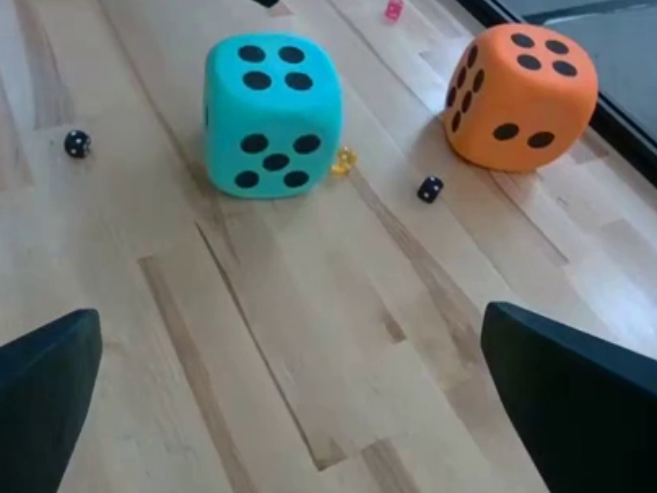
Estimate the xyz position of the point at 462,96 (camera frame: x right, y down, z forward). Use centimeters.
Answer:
(10.0, -11.3, 41.9)

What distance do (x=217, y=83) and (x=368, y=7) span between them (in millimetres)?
290

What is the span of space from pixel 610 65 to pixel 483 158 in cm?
224.1

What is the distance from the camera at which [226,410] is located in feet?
0.916

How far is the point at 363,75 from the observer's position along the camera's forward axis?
46.8 cm

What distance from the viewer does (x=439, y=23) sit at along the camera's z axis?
54.1cm

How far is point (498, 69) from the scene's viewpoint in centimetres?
38.0

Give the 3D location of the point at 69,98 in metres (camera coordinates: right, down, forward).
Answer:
(-0.196, -0.112, 0.377)

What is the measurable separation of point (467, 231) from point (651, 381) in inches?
12.60

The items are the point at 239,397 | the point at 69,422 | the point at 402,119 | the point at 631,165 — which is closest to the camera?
the point at 69,422

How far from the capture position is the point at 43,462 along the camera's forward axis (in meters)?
0.078

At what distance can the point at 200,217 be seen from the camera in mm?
345

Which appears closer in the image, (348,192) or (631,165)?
(348,192)

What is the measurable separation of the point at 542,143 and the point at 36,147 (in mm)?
362

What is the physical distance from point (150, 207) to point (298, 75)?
0.417 feet

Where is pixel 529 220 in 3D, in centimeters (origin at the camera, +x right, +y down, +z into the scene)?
(14.5, -1.9, 41.3)

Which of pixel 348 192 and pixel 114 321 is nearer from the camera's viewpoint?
pixel 114 321

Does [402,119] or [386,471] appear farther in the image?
[402,119]

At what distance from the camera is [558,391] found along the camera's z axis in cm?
9.1

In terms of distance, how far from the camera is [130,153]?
36.1 cm

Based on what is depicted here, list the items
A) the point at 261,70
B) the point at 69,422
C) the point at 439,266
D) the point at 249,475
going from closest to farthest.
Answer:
1. the point at 69,422
2. the point at 249,475
3. the point at 261,70
4. the point at 439,266

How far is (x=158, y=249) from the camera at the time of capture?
324 mm

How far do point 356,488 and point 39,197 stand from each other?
0.851ft
